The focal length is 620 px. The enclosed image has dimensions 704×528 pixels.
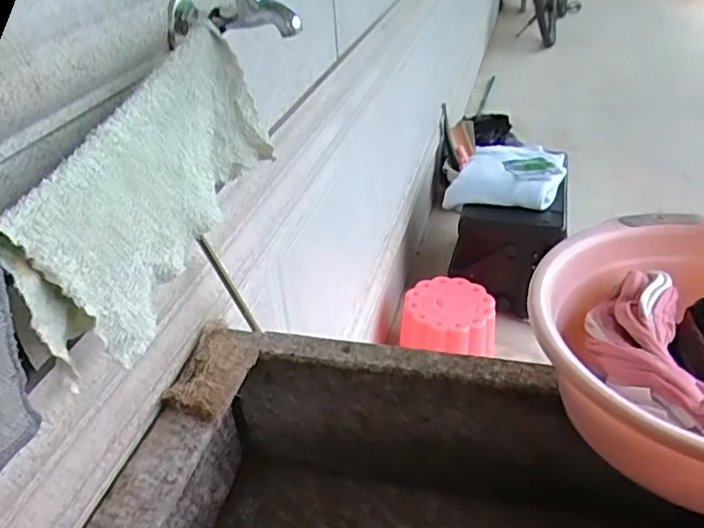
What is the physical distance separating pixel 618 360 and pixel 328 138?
66.1 centimetres

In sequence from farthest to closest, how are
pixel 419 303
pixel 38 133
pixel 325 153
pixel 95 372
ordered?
pixel 419 303 > pixel 325 153 > pixel 95 372 > pixel 38 133

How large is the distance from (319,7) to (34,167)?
69.4 centimetres

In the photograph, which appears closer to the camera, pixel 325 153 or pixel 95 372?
pixel 95 372

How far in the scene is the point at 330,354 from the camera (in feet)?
2.19

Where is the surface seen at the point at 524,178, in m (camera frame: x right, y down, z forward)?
(0.471, -0.233, 1.695)

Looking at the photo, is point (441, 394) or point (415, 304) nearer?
point (441, 394)

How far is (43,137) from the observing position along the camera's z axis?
439 millimetres

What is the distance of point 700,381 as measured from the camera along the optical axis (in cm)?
47.7

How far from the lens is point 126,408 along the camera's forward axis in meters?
0.56

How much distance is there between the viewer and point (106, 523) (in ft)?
1.70

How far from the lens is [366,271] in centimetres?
146.9

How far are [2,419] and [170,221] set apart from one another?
0.20 meters

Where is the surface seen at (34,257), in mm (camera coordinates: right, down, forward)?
(-183, -4, 357)

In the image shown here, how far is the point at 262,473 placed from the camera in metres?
0.77

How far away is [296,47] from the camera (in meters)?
0.88

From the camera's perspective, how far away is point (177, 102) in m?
0.48

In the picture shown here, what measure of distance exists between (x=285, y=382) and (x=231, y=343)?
0.10 meters

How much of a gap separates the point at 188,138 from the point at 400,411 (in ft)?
1.24

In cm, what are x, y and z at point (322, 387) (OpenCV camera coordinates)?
(-3.3, 14.1, 70.1)

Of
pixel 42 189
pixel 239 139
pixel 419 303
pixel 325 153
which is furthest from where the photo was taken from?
pixel 419 303

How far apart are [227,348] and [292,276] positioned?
337 millimetres

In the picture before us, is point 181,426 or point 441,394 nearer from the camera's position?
point 181,426
